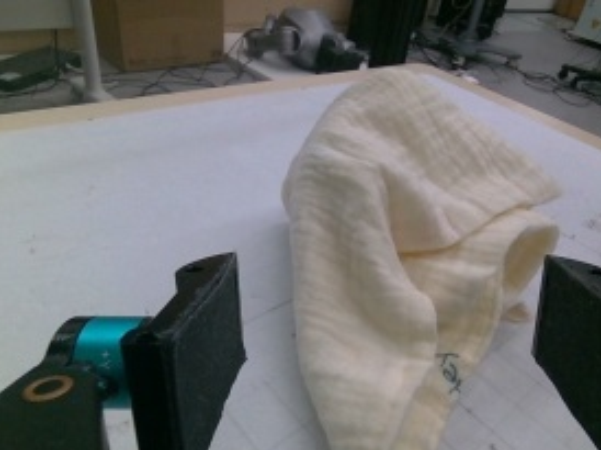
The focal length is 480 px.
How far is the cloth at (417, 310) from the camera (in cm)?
20.4
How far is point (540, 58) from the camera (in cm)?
346.1
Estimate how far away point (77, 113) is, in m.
0.363
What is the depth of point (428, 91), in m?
0.236
